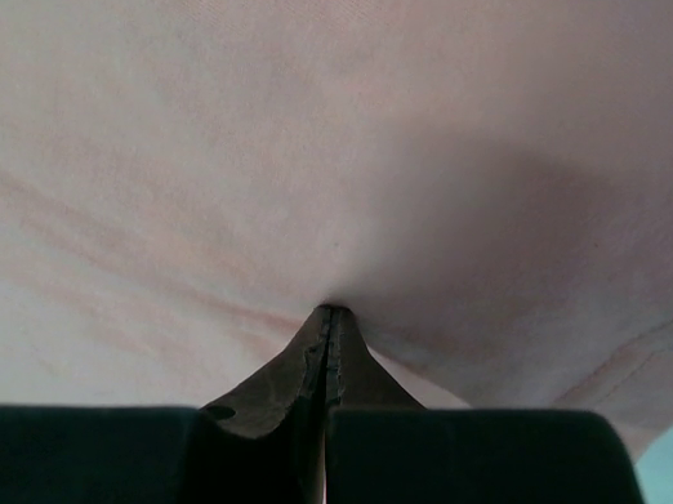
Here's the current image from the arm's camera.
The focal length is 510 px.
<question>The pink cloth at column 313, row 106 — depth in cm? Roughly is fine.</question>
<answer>11 centimetres</answer>
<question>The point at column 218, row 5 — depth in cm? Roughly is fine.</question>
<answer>10 centimetres</answer>
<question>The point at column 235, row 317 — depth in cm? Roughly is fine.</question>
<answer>16 centimetres</answer>
